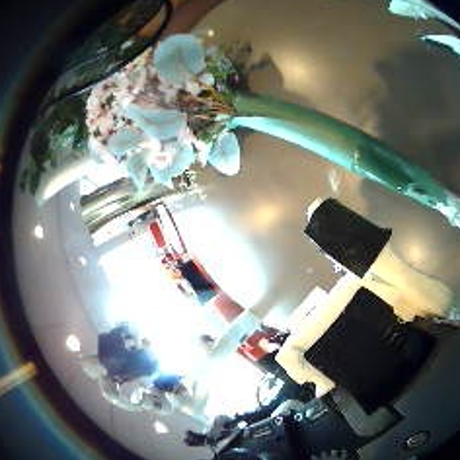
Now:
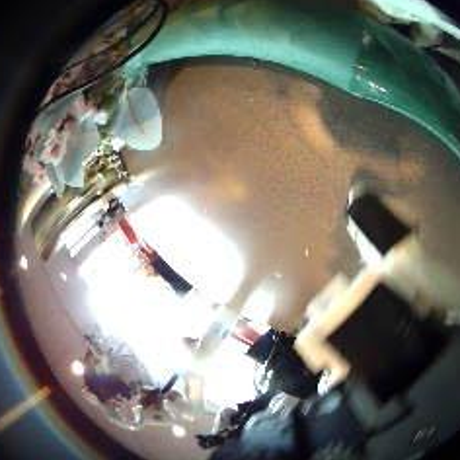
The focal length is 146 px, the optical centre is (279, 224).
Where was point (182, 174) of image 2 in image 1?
[251, 195]
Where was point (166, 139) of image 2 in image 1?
[243, 169]
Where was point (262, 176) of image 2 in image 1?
[308, 203]
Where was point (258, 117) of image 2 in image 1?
[309, 172]
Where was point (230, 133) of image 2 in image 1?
[292, 177]
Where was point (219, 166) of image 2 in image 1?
[282, 194]
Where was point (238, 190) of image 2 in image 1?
[292, 209]
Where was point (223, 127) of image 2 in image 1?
[288, 173]
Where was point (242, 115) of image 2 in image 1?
[301, 169]
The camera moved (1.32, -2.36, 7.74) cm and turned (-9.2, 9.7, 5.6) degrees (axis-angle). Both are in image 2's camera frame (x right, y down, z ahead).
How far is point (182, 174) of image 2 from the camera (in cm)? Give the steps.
Same point in image 1: (251, 195)
Lens distortion: too large to triangulate
Depth by eye ≈ 13.0 cm
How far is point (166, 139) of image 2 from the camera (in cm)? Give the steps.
Same point in image 1: (243, 169)
Lens distortion: too large to triangulate
Depth by eye ≈ 11.0 cm
